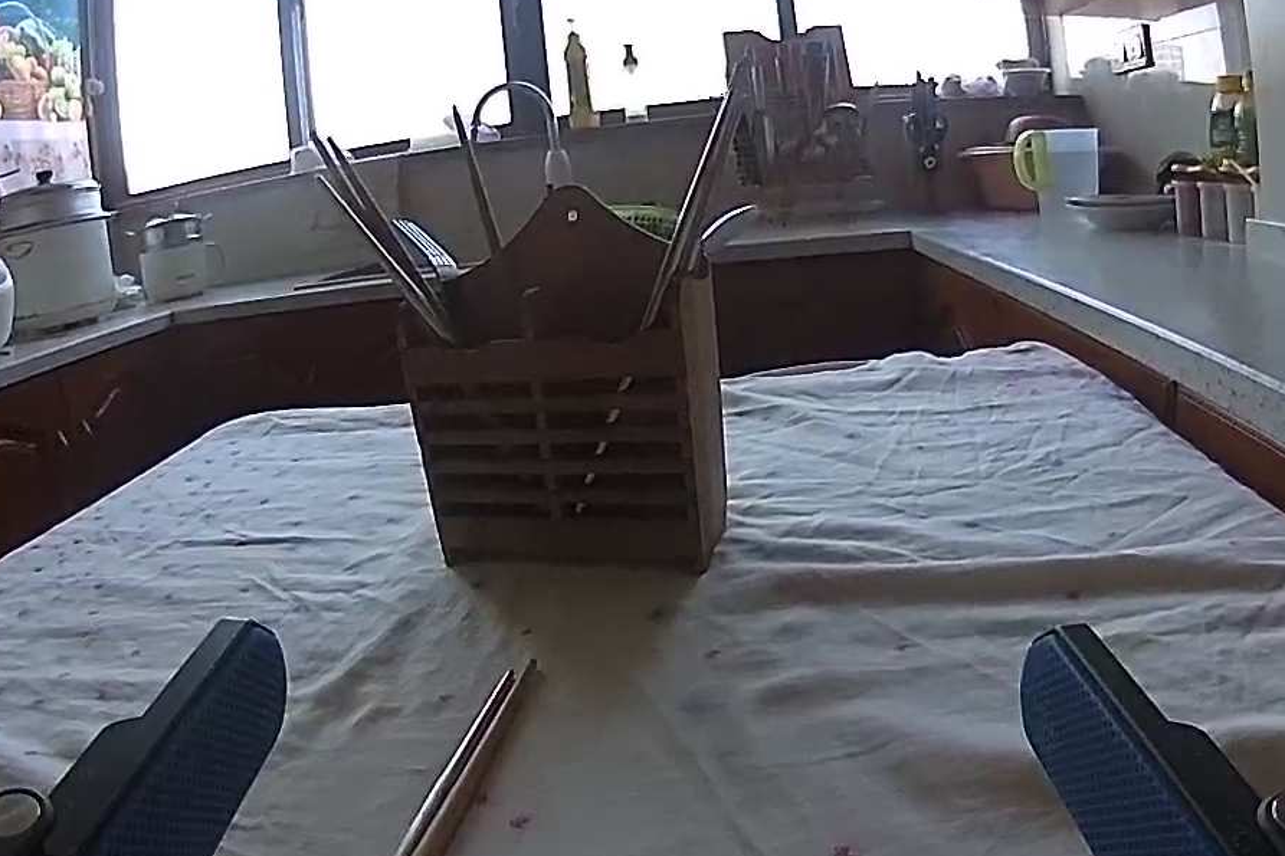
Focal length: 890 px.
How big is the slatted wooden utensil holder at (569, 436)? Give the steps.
True size ≈ 19.1 cm
Opposite edges: (553, 192), (570, 563)
Size in pixels = √((570 - 553)² + (563 - 192)²) = 371 px
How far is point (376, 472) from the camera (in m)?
0.61
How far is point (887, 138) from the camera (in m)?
1.76
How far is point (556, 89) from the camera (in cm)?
212.5
